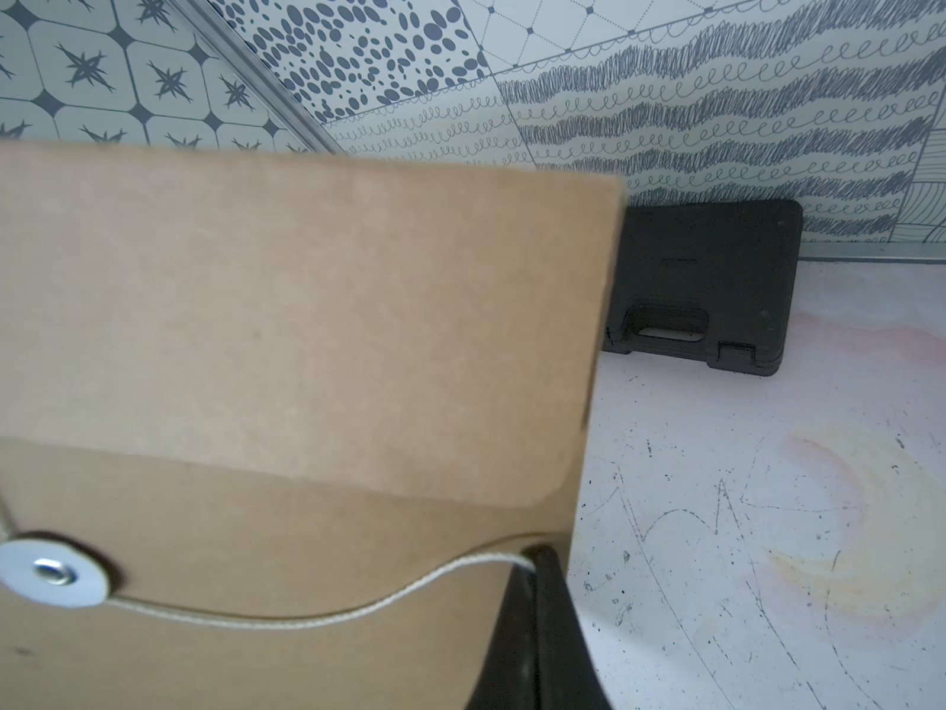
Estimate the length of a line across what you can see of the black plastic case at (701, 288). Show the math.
True size ≈ 18.3 cm
Opposite edges: (691, 359), (715, 204)
Apparent size = √((715 - 691)² + (359 - 204)²) = 157 px
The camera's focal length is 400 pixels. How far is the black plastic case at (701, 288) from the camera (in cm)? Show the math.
Depth = focal length × true size / apparent size = 400 × 18.3 / 157 = 46.6 cm
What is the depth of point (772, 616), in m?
0.347
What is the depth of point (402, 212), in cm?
6.2
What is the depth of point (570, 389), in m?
0.072
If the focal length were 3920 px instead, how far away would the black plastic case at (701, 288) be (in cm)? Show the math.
Depth = focal length × true size / apparent size = 3920 × 18.3 / 157 = 456.9 cm
